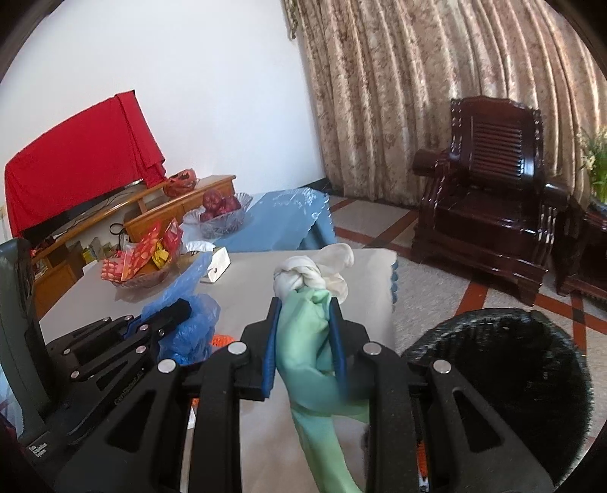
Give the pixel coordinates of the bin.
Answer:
(505, 383)

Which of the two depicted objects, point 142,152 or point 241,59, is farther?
point 241,59

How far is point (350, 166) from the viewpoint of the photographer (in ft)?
7.19

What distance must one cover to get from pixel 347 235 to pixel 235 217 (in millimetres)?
1079

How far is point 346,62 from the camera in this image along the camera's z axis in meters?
1.64

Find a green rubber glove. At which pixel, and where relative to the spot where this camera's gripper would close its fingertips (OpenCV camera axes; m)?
(307,341), offset (0.000, 0.004, -0.033)

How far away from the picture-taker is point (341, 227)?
1.79m

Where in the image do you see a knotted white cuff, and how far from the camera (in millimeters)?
[315, 273], 127 millimeters

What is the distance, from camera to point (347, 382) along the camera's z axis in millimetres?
64

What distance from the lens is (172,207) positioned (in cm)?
126.0

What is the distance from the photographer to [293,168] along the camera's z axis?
2.36 meters

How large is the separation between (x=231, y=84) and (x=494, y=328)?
7.532 feet

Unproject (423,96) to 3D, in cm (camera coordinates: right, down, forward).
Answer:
(92.1, -118.2, 134.0)

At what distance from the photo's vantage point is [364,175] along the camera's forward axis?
216.0 centimetres

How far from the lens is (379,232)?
5.329ft

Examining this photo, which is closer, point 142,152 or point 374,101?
point 142,152

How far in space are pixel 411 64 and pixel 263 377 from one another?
2055mm

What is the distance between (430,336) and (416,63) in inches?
76.09

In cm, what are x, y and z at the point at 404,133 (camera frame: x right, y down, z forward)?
(82.2, -95.3, 162.6)

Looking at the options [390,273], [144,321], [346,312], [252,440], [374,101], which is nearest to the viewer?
[144,321]
